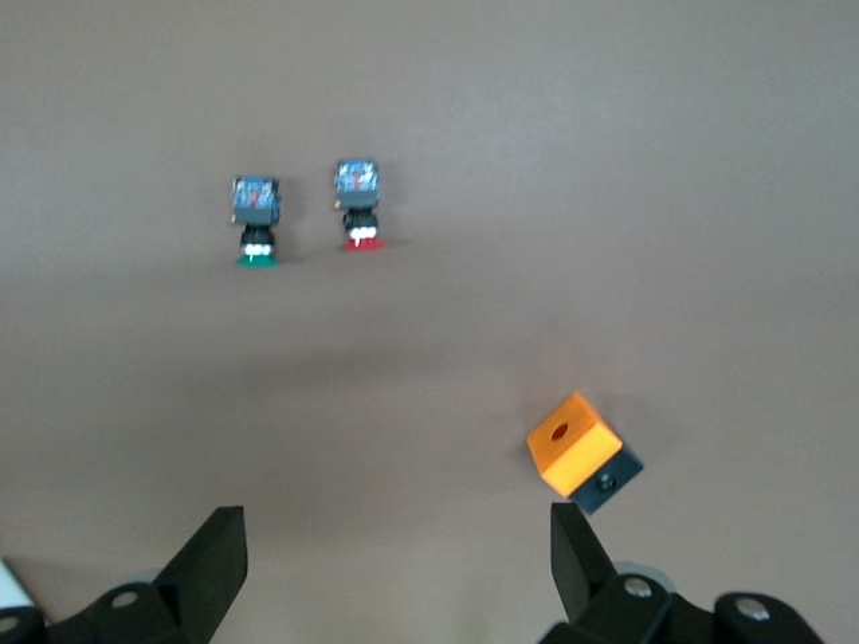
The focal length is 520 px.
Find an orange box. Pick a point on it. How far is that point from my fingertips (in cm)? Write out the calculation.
Where the fingertips would meet: pixel (398, 513), depth ≈ 16.4 cm
Orange box: pixel (573, 442), depth ≈ 47.0 cm
Forward = object depth - fingertip depth = 47.0 - 16.4 = 30.6 cm
Right of the fingertips ≈ 13.8 cm
Down from the fingertips ≈ 4.7 cm
Distance = sqrt(forward^2 + right^2 + down^2) = sqrt(30.6^2 + 13.8^2 + 4.7^2) = 33.9 cm
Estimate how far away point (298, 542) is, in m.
0.574
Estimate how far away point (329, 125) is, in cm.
46.3
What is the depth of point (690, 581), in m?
0.592
